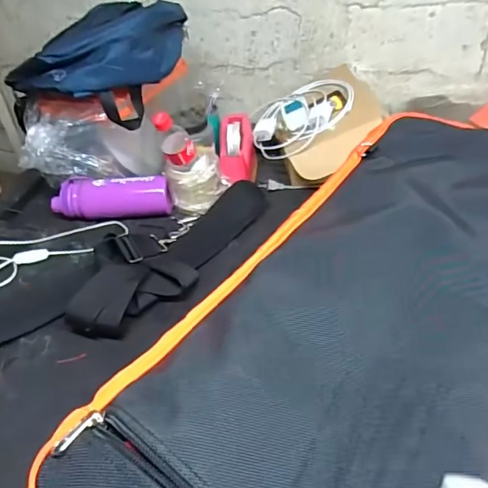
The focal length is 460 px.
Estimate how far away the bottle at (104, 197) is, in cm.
94.4
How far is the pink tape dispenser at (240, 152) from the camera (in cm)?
98.6
